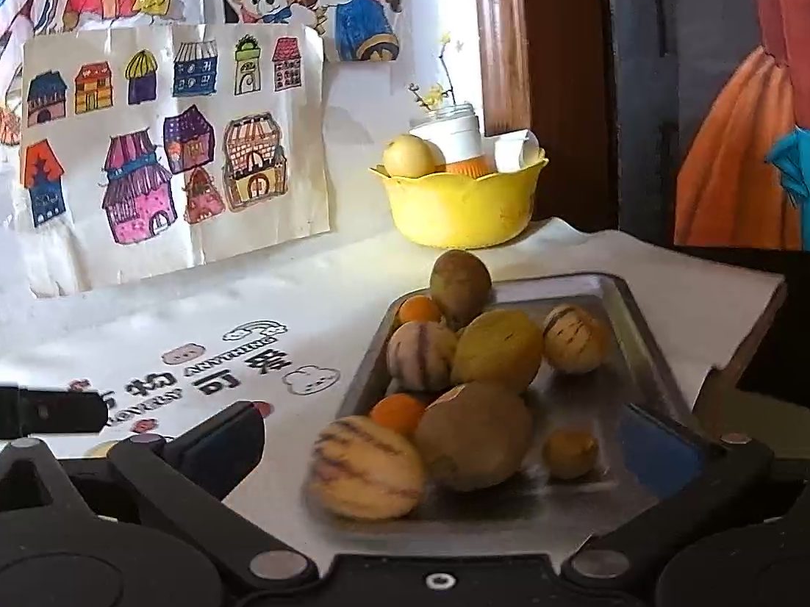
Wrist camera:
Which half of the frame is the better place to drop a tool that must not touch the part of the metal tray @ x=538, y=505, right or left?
left
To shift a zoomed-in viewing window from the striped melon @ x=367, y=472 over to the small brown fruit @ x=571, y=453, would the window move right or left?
right
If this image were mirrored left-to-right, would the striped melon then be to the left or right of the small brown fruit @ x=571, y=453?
right
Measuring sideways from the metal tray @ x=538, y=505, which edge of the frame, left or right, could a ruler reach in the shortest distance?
right
